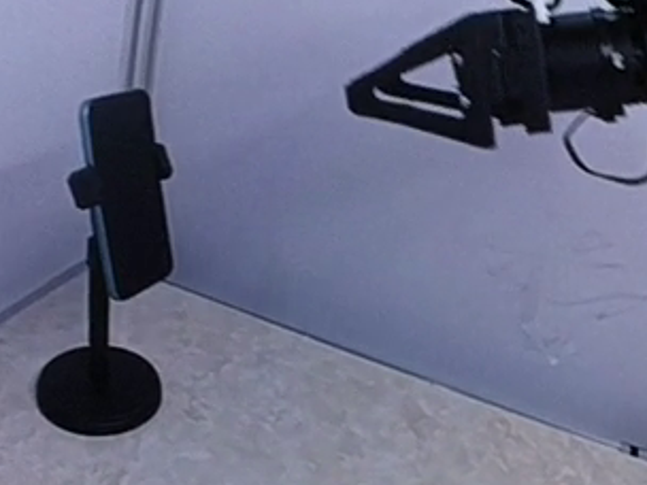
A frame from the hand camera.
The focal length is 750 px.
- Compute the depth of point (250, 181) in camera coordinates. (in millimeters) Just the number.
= 847
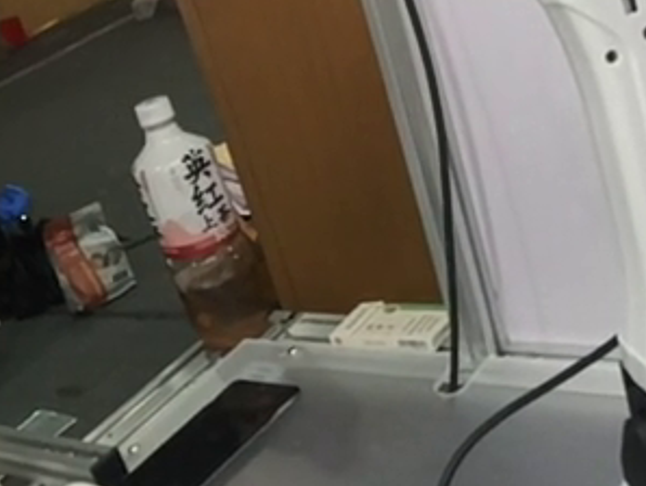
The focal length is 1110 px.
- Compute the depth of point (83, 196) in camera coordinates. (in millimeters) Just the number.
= 3953
